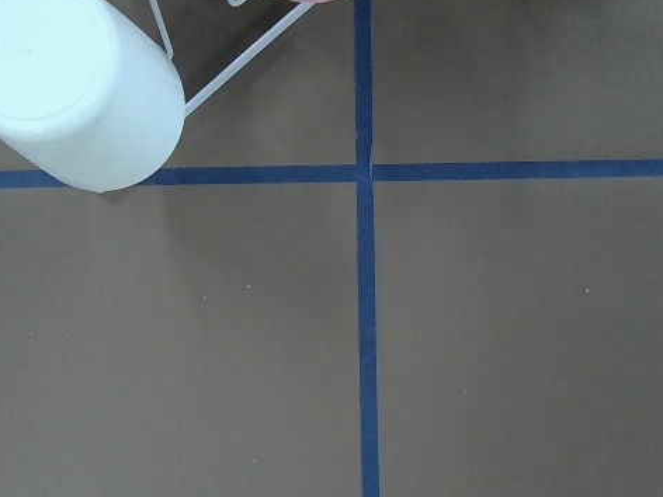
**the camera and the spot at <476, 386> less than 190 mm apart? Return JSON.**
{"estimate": false}

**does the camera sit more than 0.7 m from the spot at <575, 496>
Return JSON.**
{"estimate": false}

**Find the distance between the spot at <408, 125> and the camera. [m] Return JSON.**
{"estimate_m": 0.378}

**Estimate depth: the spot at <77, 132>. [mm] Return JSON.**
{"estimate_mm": 215}

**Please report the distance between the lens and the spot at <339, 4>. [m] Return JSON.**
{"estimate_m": 0.377}

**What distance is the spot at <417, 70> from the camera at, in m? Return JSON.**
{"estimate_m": 0.379}

